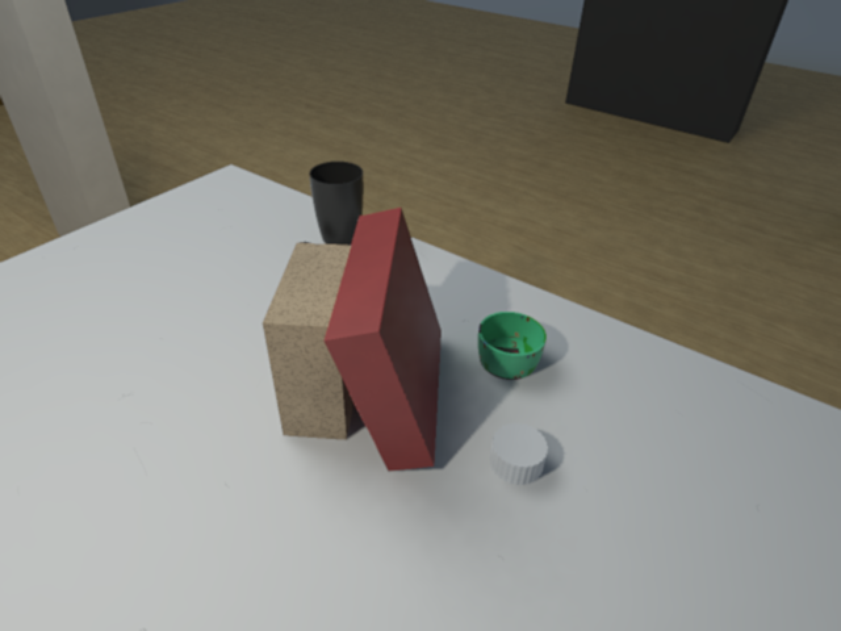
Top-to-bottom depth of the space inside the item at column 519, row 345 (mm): 26
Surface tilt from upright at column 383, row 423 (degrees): 0
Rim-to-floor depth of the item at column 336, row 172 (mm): 76
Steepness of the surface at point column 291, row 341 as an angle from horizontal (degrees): 90
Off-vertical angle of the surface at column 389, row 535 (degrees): 90
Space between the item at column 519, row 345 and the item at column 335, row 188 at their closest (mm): 203
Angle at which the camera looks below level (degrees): 39
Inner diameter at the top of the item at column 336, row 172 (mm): 54
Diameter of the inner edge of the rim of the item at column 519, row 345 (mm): 53
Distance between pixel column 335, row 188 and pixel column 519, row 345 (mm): 245
